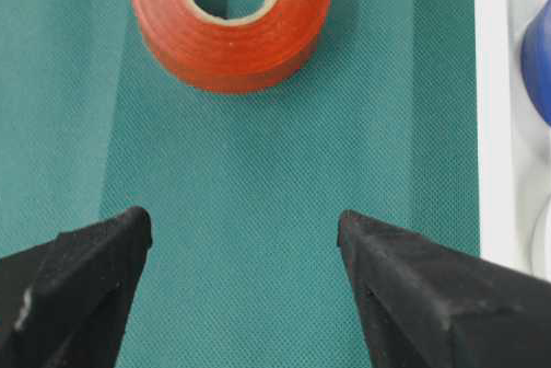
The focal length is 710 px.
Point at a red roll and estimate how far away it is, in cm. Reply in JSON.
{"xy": [238, 55], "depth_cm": 25.2}
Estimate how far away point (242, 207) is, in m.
0.260
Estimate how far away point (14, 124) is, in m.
0.265
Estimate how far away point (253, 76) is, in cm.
25.4
